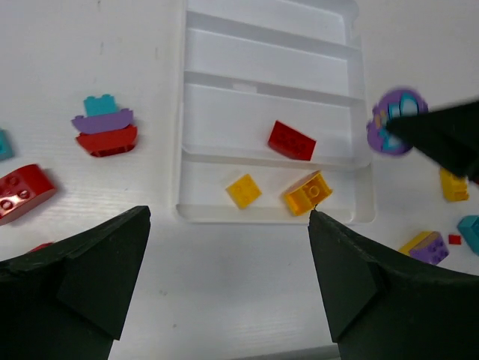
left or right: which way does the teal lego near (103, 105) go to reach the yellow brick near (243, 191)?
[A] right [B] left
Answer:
A
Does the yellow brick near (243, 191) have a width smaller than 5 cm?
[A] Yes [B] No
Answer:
A
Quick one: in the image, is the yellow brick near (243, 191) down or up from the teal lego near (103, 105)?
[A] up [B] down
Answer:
B
